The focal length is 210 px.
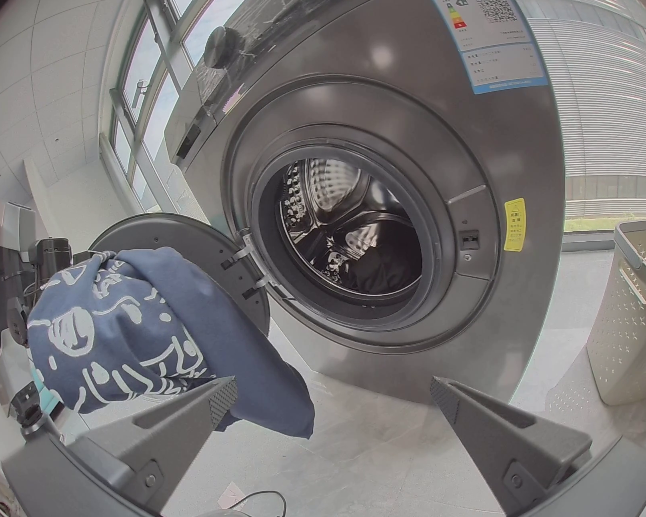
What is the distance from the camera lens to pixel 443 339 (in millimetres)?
280

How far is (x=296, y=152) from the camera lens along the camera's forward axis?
242 millimetres

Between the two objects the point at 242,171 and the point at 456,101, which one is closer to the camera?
the point at 456,101

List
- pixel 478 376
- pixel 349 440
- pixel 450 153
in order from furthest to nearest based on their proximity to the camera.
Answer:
pixel 349 440 → pixel 478 376 → pixel 450 153

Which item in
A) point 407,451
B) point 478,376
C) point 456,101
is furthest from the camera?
point 407,451

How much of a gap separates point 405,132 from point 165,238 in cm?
40.6

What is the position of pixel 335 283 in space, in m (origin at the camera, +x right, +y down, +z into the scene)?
(0.028, 0.055, 0.466)

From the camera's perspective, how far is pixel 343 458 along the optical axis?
1.248 ft

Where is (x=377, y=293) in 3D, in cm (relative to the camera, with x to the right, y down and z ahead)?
(10.9, 7.0, 40.4)

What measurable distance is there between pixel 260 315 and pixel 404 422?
44.6 centimetres

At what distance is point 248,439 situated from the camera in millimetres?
505

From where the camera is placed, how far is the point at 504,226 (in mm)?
158

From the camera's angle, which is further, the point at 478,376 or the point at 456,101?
the point at 478,376

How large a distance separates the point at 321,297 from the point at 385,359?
190mm

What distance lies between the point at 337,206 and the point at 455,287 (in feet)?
1.436

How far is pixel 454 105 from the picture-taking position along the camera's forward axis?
131 mm

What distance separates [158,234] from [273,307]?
12.43 inches

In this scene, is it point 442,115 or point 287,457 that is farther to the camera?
point 287,457

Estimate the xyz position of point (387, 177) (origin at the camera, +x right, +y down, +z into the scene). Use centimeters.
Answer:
(6.6, -8.5, 20.5)

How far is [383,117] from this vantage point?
172 millimetres

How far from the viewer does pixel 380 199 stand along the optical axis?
1.652 ft

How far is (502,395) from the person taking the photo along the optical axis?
0.866ft

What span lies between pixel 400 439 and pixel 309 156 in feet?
1.991
